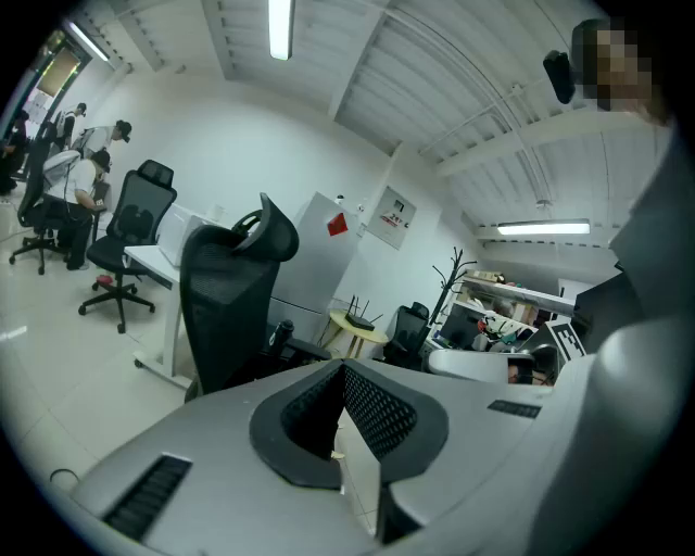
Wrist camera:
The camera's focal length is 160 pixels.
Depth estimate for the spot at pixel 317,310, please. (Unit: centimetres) 133.9
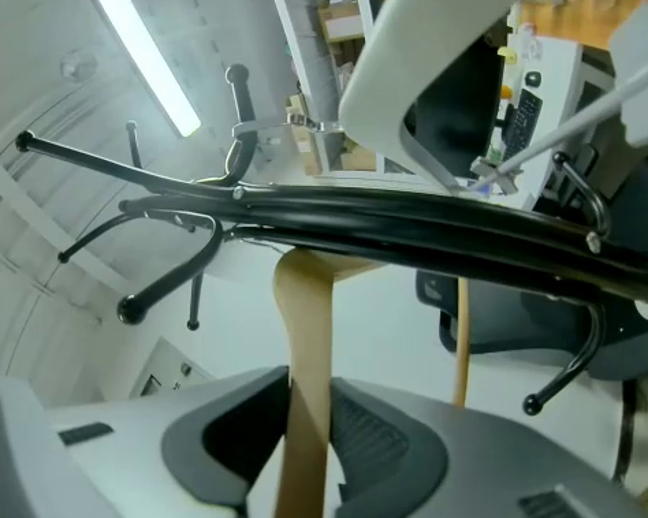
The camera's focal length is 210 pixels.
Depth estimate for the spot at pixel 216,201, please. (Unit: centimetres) 16.5
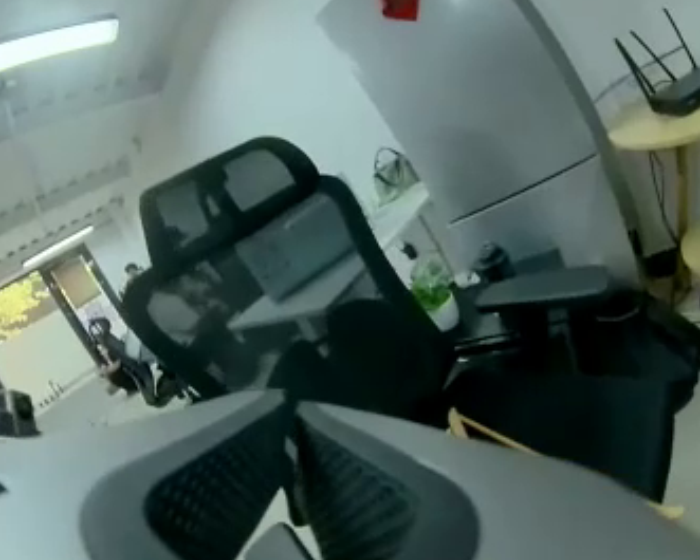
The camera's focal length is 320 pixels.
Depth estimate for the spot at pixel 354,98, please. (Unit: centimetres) 155.9
